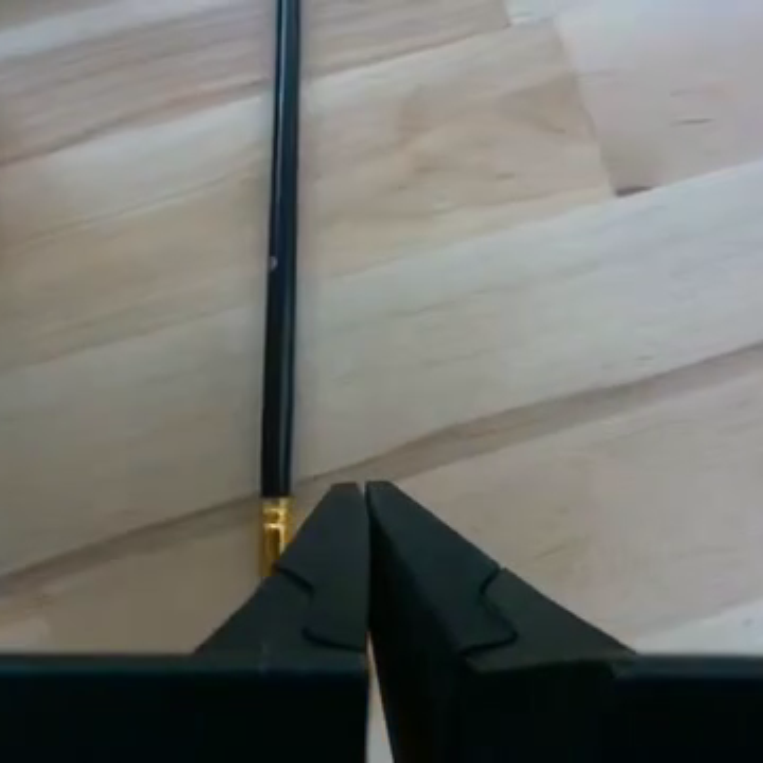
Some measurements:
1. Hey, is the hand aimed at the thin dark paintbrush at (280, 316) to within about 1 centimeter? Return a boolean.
false
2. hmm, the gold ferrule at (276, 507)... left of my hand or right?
left
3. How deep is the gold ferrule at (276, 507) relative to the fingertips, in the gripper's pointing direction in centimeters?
3 centimeters
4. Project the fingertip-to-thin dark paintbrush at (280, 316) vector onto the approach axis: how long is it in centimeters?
5 centimeters
